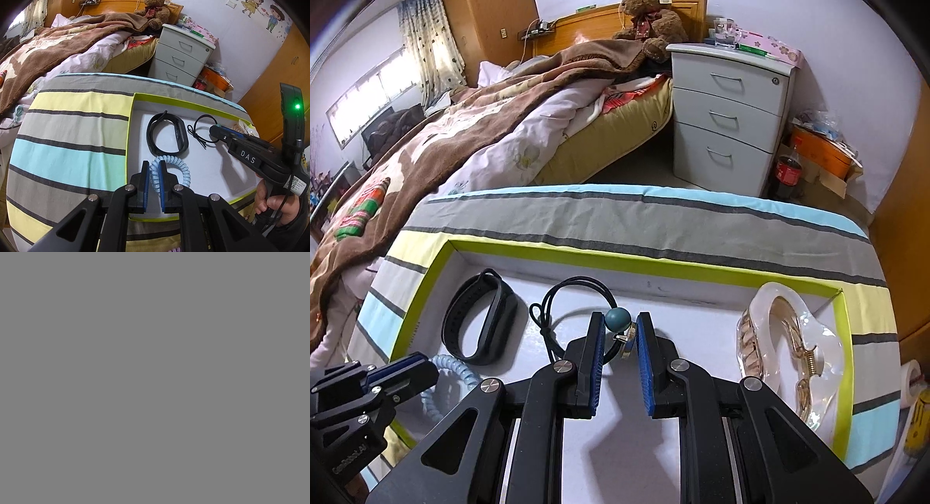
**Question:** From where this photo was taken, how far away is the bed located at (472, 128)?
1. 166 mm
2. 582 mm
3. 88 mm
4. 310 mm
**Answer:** 2.

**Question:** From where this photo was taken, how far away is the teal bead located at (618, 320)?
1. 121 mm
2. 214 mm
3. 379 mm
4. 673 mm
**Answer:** 1.

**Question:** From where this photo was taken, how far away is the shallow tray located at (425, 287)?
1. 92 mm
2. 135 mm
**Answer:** 2.

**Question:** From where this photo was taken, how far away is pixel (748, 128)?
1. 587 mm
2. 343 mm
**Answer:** 1.

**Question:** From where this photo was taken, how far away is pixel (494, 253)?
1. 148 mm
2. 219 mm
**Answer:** 1.

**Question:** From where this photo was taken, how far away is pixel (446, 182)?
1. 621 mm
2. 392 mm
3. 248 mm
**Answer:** 2.

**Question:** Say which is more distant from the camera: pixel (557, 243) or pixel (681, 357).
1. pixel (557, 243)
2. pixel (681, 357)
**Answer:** 1.

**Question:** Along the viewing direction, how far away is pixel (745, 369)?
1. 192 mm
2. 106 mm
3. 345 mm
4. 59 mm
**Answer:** 2.

